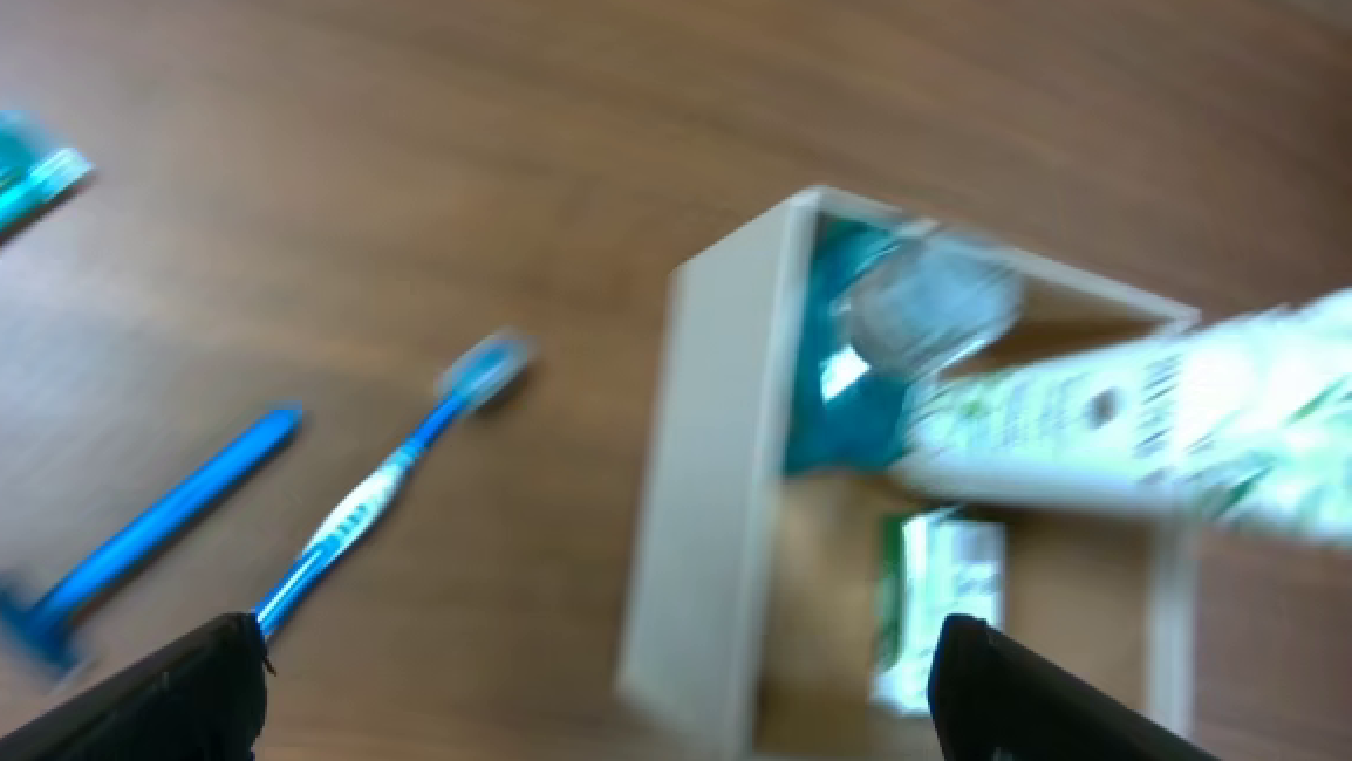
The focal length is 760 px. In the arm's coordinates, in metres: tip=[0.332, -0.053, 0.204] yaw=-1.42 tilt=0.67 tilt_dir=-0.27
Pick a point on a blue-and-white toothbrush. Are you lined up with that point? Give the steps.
Blue-and-white toothbrush: at (486, 371)
Where the gripper would land if it went straight down: (430, 545)
Gap right in the picture ~ 0.017 m
Gap up in the picture ~ 0.067 m
Picture right, in the arm's axes = (cos(yaw), sin(yaw)) = (cos(-1.42), sin(-1.42)) = (0.150, -0.989)
Picture up, in the arm's axes = (-sin(yaw), cos(yaw)) = (0.989, 0.150)
Move = gap right * picture right + gap up * picture up = 0.017 * (0.150, -0.989) + 0.067 * (0.989, 0.150) = (0.069, -0.007) m
Goal = tip + move = (0.332, -0.053) + (0.069, -0.007) = (0.401, -0.060) m
Distance to move = sqrt(0.069**2 + (-0.007)**2) = 0.069 m
Lined up (within 0.02 m)? 0.069 >= 0.02, so no
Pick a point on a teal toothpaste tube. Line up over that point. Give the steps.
Teal toothpaste tube: at (5, 169)
Where the gripper would land if it went straight down: (430, 545)
Gap right in the picture ~ -0.151 m
Gap up in the picture ~ 0.129 m
Picture right, in the arm's axes = (cos(yaw), sin(yaw)) = (cos(-1.42), sin(-1.42)) = (0.150, -0.989)
Picture up, in the arm's axes = (-sin(yaw), cos(yaw)) = (0.989, 0.150)
Move = gap right * picture right + gap up * picture up = -0.151 * (0.150, -0.989) + 0.129 * (0.989, 0.150) = (0.105, 0.169) m
Goal = tip + move = (0.332, -0.053) + (0.105, 0.169) = (0.437, 0.116) m
Distance to move = sqrt(0.105**2 + 0.169**2) = 0.199 m
Lined up to begin with (within 0.02 m)? 0.199 >= 0.02, so no
